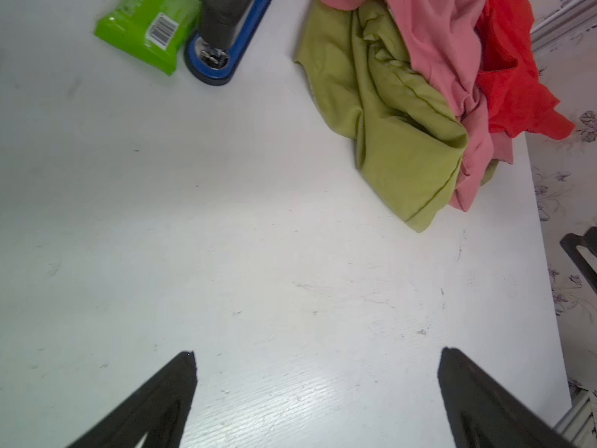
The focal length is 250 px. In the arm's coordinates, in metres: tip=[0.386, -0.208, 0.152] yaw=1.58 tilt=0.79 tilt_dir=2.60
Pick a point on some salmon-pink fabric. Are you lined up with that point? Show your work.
Salmon-pink fabric: pixel (435, 24)
Spot straight below the gripper: (239, 313)
Error right in the picture ≈ 0.152 m
Error up in the picture ≈ 0.256 m
Picture right, in the arm's axes = (cos(yaw), sin(yaw)) = (cos(1.58), sin(1.58)) = (-0.009, 1.000)
Picture up, in the arm's axes = (-sin(yaw), cos(yaw)) = (-1.000, -0.009)
Move = error right × picture right + error up × picture up = 0.152 × (-0.009, 1.000) + 0.256 × (-1.000, -0.009) = (-0.257, 0.150) m
New position = tip + move = (0.386, -0.208) + (-0.257, 0.150) = (0.129, -0.058) m
Length of the move = √((-0.257)² + 0.150²) = 0.298 m
Lined up (within 0.02 m)? 0.298 ≥ 0.02, so no
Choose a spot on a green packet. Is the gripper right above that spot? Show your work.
Green packet: pixel (146, 27)
Spot straight below the gripper: (239, 313)
Error right in the picture ≈ -0.086 m
Error up in the picture ≈ 0.208 m
Picture right, in the arm's axes = (cos(yaw), sin(yaw)) = (cos(1.58), sin(1.58)) = (-0.009, 1.000)
Picture up, in the arm's axes = (-sin(yaw), cos(yaw)) = (-1.000, -0.009)
Move = error right × picture right + error up × picture up = -0.086 × (-0.009, 1.000) + 0.208 × (-1.000, -0.009) = (-0.207, -0.088) m
New position = tip + move = (0.386, -0.208) + (-0.207, -0.088) = (0.179, -0.296) m
Length of the move = √((-0.207)² + (-0.088)²) = 0.225 m
Lined up (within 0.02 m)? 0.225 ≥ 0.02, so no
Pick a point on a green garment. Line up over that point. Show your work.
Green garment: pixel (380, 106)
Spot straight below the gripper: (239, 313)
Error right in the picture ≈ 0.129 m
Error up in the picture ≈ 0.198 m
Picture right, in the arm's axes = (cos(yaw), sin(yaw)) = (cos(1.58), sin(1.58)) = (-0.009, 1.000)
Picture up, in the arm's axes = (-sin(yaw), cos(yaw)) = (-1.000, -0.009)
Move = error right × picture right + error up × picture up = 0.129 × (-0.009, 1.000) + 0.198 × (-1.000, -0.009) = (-0.199, 0.127) m
New position = tip + move = (0.386, -0.208) + (-0.199, 0.127) = (0.187, -0.081) m
Length of the move = √((-0.199)² + 0.127²) = 0.236 m
Lined up before moving (within 0.02 m)? 0.236 ≥ 0.02, so no
